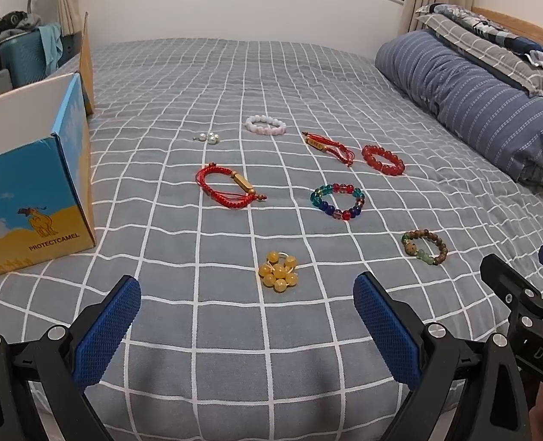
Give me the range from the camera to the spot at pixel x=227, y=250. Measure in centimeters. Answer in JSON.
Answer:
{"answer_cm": 22.3}
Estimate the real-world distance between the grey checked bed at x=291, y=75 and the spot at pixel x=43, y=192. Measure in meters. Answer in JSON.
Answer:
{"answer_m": 0.834}
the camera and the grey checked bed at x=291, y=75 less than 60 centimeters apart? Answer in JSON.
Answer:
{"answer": false}
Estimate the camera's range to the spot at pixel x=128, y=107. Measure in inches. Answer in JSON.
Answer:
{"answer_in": 17.9}
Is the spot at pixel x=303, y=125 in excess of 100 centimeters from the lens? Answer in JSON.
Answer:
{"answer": false}
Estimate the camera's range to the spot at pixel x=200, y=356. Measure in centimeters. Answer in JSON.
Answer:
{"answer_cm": 15.2}
